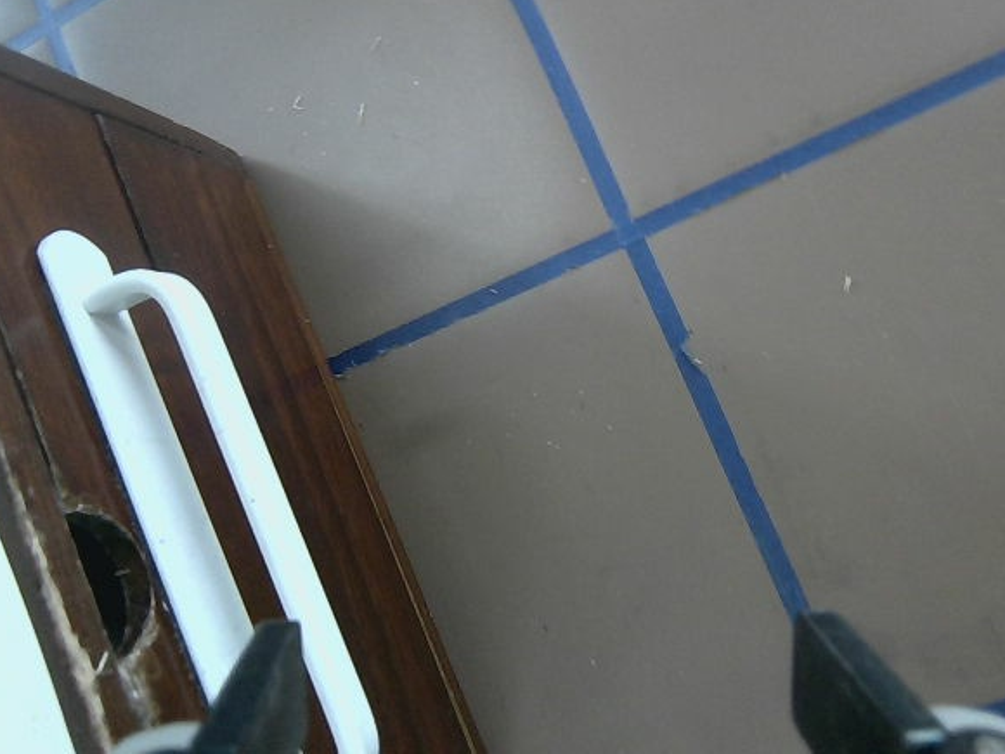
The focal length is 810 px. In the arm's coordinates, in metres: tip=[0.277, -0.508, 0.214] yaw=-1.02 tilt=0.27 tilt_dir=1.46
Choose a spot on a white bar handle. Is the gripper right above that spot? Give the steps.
White bar handle: pixel (94, 299)
Going straight down, the gripper lands at: (613, 491)
Offset right in the image ≈ -0.137 m
Offset up in the image ≈ 0.077 m
Image right, in the arm's axes = (cos(yaw), sin(yaw)) = (cos(-1.02), sin(-1.02)) = (0.523, -0.852)
Image up, in the arm's axes = (-sin(yaw), cos(yaw)) = (0.852, 0.523)
Move = offset right × image right + offset up × image up = -0.137 × (0.523, -0.852) + 0.077 × (0.852, 0.523) = (-0.006, 0.157) m
Target = tip + move = (0.277, -0.508) + (-0.006, 0.157) = (0.271, -0.351) m
Length of the move = √((-0.006)² + 0.157²) = 0.157 m
Lined up (within 0.02 m)? 0.157 ≥ 0.02, so no
